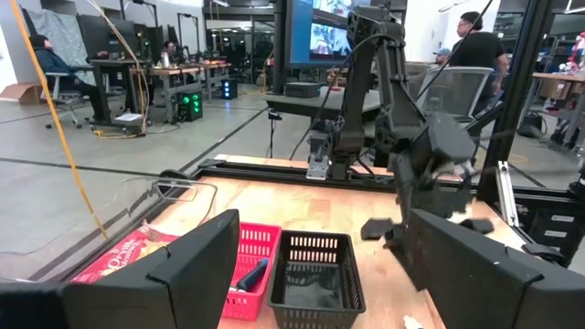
Will the fingertips stop short of the red basket at pixel (259, 236) if the gripper is pushed forward 710 mm? (yes/no) no
Measured against the red food packet at pixel (144, 240), does the red basket at pixel (259, 236) sit left or right in the frame? right
What's the vertical direction in the image for the gripper to approach the red basket at pixel (259, 236)? down
Based on this camera view, which vertical direction (down or up) increases the gripper's clearance from the red food packet at pixel (144, 240)? up
